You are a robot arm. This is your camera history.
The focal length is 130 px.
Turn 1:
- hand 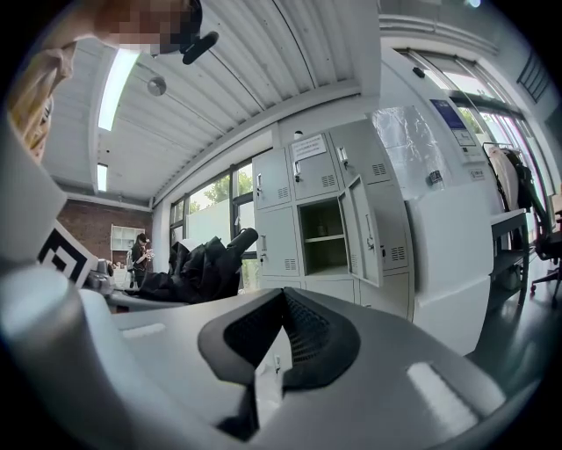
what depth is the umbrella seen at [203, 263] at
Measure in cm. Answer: 16
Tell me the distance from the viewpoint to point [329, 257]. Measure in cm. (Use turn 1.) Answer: 103
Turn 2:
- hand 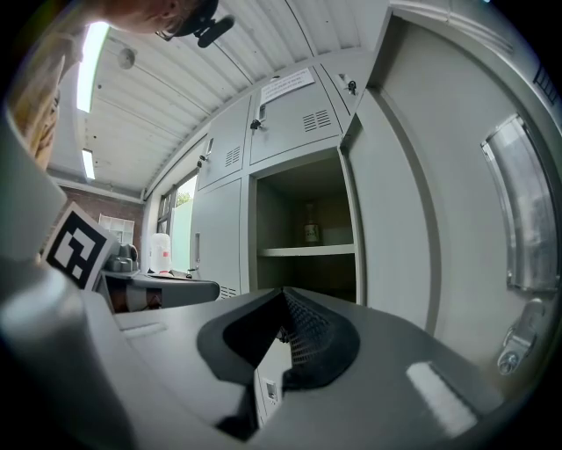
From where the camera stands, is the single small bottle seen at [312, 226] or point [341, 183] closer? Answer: point [341, 183]
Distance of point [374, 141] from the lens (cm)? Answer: 13
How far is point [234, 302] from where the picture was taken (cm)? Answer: 8
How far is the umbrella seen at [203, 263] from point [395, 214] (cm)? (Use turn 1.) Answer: 76
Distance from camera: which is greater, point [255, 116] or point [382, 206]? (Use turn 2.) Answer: point [255, 116]
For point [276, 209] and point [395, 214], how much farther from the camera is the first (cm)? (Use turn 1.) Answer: 30
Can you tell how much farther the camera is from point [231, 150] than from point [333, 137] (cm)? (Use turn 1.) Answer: 107
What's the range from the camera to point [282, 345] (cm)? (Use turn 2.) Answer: 24
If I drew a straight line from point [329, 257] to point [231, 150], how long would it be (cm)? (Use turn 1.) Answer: 193
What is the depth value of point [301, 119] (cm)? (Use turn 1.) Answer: 133
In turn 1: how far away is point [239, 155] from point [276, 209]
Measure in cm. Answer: 157
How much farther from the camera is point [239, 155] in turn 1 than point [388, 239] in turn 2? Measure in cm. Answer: 174
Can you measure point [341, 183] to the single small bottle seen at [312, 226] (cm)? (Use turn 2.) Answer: 22
